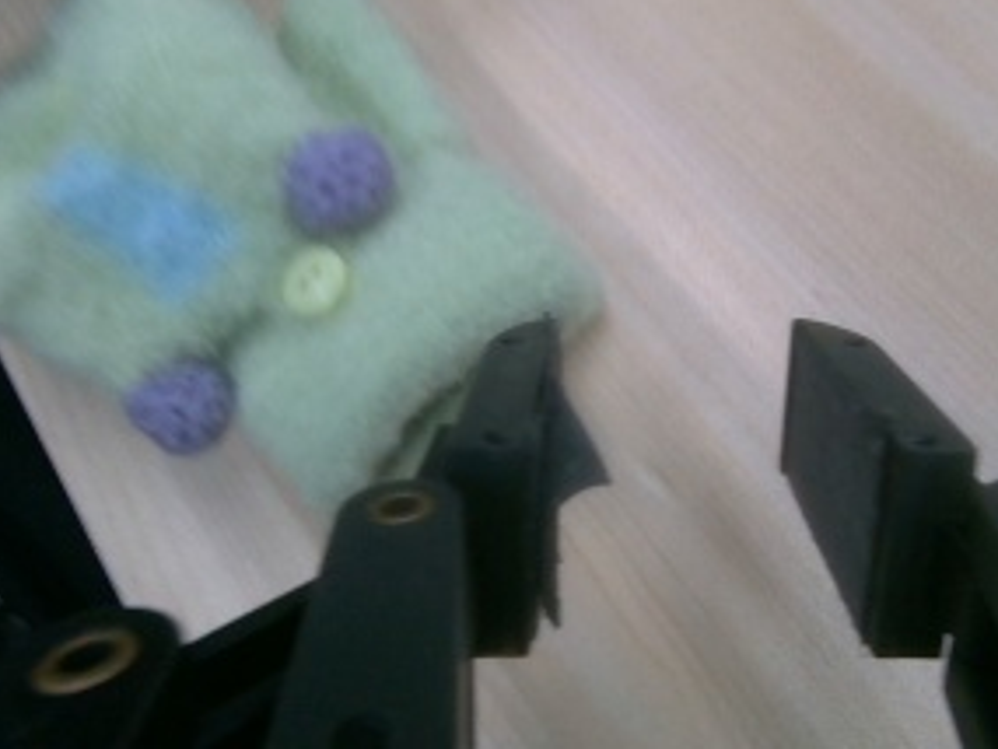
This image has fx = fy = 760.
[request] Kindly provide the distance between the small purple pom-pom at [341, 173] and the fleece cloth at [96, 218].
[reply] 4.0 centimetres
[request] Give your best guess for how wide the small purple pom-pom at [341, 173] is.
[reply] Something like 1.5 centimetres.
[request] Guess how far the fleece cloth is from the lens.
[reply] About 11.8 centimetres.
